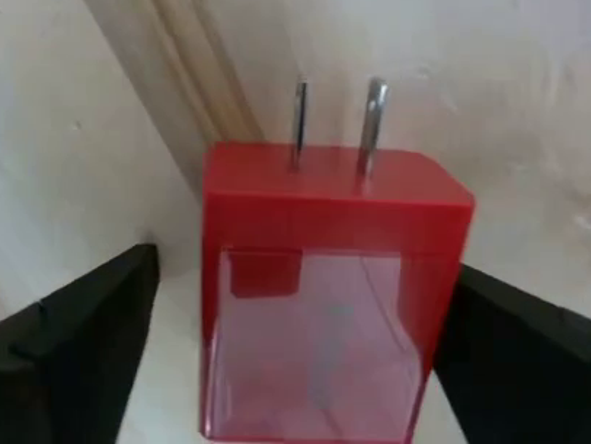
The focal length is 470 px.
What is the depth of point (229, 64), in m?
0.09
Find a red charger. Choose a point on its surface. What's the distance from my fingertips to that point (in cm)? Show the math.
Where the fingertips would meet: at (283, 265), depth ≈ 10.9 cm
Red charger: at (335, 226), depth ≈ 7.6 cm
Forward = object depth - fingertip depth = 7.6 - 10.9 = -3.3 cm
Right of the fingertips ≈ 0.5 cm
Down from the fingertips ≈ -1.2 cm
Total distance = √(forward² + right² + down²) = √((-3.3)² + 0.5² + (-1.2)²) = 3.5 cm
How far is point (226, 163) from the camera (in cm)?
8.7
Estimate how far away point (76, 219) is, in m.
0.11
